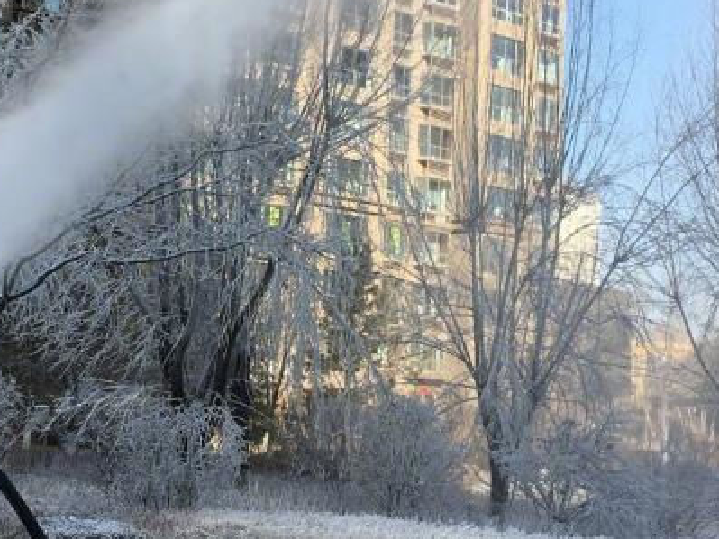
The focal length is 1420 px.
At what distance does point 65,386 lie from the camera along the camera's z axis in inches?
858

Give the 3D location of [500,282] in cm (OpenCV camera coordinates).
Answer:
(198, 17, 2013)

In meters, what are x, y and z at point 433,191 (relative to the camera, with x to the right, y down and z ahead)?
(1.19, -1.25, 22.91)

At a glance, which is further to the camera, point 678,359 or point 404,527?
point 678,359

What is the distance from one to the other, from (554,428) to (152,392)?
5107 mm

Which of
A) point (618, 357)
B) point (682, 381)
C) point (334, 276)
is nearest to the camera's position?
point (334, 276)

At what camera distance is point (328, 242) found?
18.2 m

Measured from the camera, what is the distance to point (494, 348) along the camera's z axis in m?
19.3

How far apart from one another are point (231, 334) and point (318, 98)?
3.41 m

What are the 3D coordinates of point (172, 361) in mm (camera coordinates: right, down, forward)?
(-2433, 1192, 18382)

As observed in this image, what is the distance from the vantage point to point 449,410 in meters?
19.7

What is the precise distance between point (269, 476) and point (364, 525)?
8.64 meters

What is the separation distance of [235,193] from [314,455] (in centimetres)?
417

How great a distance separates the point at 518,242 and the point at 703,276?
16.7 ft

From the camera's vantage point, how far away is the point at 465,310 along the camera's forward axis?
69.7 feet

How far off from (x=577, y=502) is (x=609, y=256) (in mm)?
4726

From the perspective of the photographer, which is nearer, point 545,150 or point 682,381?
point 545,150

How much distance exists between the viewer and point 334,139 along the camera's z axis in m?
18.8

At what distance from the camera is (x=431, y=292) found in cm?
2003

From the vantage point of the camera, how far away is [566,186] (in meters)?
20.8

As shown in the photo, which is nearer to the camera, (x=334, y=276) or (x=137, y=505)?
(x=137, y=505)

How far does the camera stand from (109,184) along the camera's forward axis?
1317 cm

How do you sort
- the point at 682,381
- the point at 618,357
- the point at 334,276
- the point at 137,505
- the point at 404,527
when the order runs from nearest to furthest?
the point at 404,527 < the point at 137,505 < the point at 334,276 < the point at 618,357 < the point at 682,381
